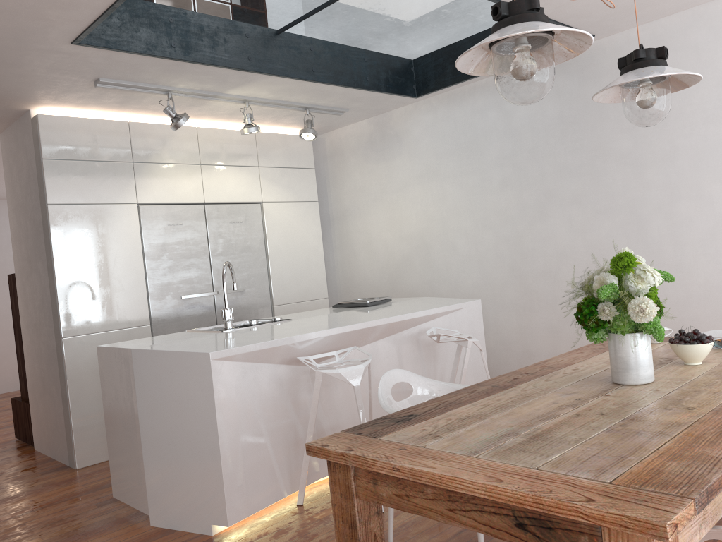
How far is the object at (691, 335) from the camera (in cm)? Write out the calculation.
Edges: (669, 338), (713, 337)
Physical size ~ 15.9 cm
Apparent size = sqrt((713 - 669)**2 + (338 - 337)**2) = 44 px
Focal length ~ 630 px
Depth = focal length * physical size / apparent size = 630 * 15.9 / 44 = 227.7 cm
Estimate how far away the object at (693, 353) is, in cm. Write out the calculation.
Edges: (669, 346), (713, 345)
Physical size ~ 15.5 cm
Apparent size = sqrt((713 - 669)**2 + (346 - 345)**2) = 44 px
Depth = focal length * physical size / apparent size = 630 * 15.5 / 44 = 221.9 cm
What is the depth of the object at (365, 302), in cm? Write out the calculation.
Edges: (332, 306), (391, 299)
Physical size ~ 43.1 cm
Apparent size = sqrt((391 - 332)**2 + (306 - 299)**2) = 59 px
Depth = focal length * physical size / apparent size = 630 * 43.1 / 59 = 460.2 cm
